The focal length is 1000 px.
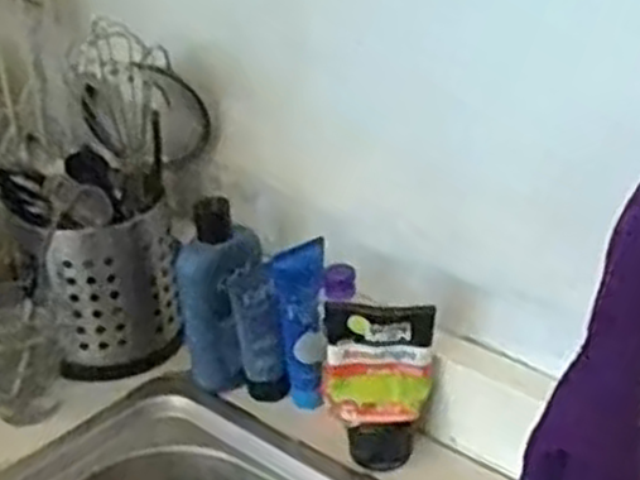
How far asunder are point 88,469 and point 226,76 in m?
0.317

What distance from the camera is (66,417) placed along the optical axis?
2.659 ft

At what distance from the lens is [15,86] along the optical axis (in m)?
0.901

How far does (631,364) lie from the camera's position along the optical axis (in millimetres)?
383

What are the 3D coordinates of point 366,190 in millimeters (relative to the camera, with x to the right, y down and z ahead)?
(37, -38, 782)

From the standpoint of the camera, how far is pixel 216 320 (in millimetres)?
782

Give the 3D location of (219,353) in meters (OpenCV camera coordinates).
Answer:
(-0.079, 0.090, 0.801)

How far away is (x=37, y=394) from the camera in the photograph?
79.4 cm

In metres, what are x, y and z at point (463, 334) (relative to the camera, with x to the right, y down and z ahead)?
(0.107, 0.070, 0.727)

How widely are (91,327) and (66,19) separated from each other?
26.5 cm

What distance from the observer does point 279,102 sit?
0.791m

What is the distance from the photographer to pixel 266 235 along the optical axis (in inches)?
32.37

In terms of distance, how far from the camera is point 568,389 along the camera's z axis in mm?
391

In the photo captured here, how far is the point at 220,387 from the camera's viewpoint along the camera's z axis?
81.4 cm

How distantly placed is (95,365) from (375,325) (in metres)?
0.266

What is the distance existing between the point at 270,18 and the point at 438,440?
340mm

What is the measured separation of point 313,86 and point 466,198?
145mm

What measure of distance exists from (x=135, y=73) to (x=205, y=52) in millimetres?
77

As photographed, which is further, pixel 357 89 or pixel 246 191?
pixel 246 191

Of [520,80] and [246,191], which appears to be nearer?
[520,80]
